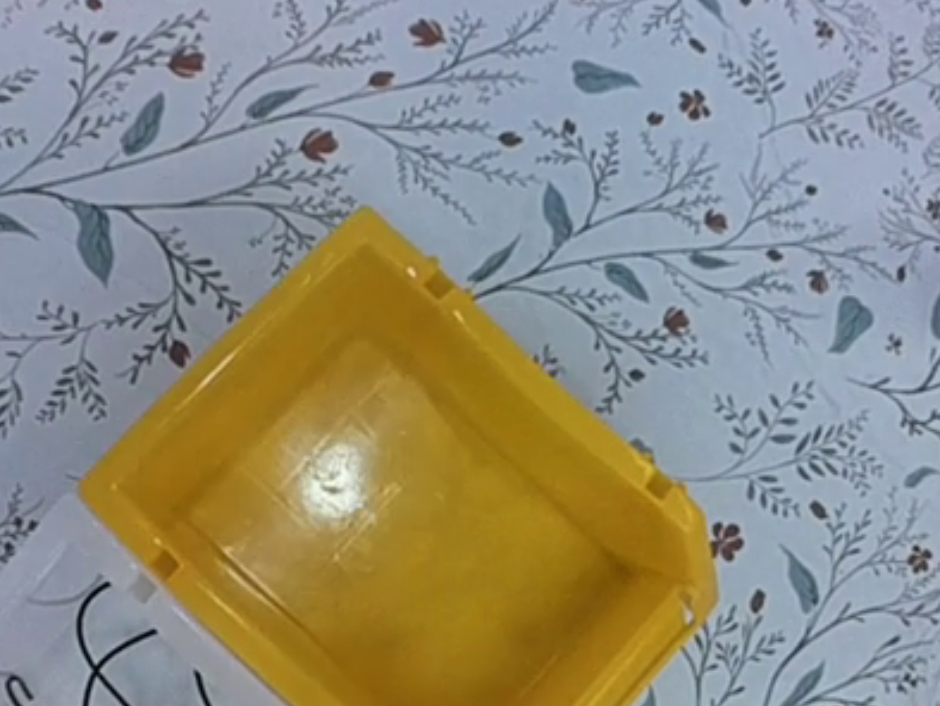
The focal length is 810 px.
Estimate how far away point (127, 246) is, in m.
0.29
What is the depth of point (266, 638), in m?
0.21
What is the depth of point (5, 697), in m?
0.25
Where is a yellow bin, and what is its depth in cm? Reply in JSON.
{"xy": [452, 568], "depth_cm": 29.8}
